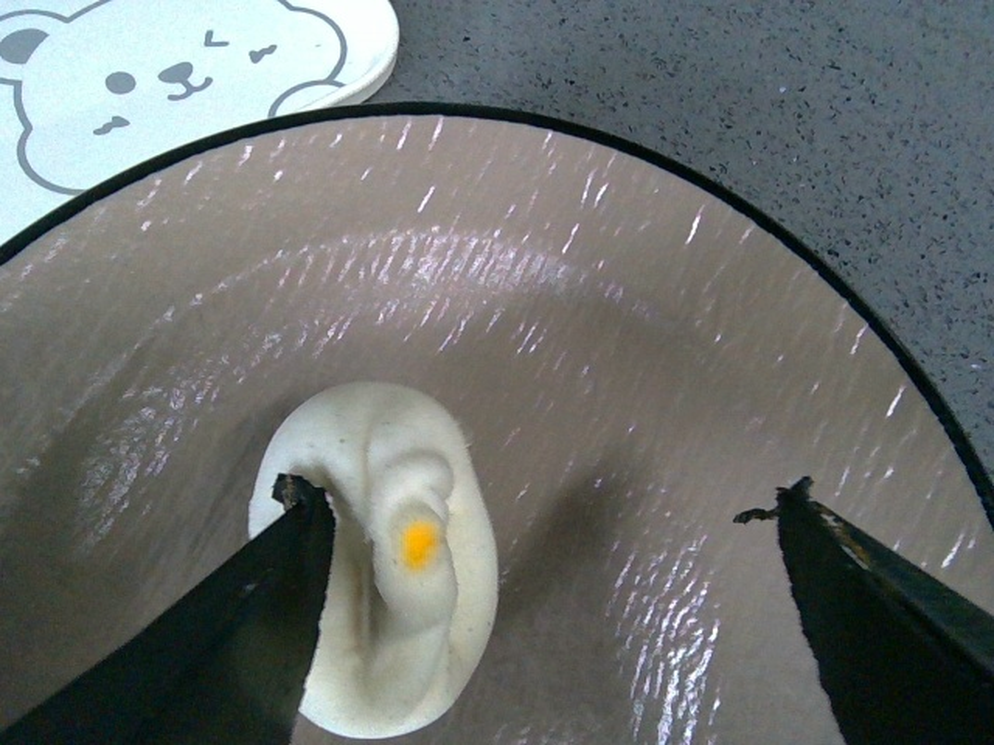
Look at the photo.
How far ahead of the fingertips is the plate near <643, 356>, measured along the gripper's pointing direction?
2.1 inches
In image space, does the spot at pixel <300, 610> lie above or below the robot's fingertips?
below
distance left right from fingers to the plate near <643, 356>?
1.0 inches right
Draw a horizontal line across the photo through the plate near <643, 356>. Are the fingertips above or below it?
below
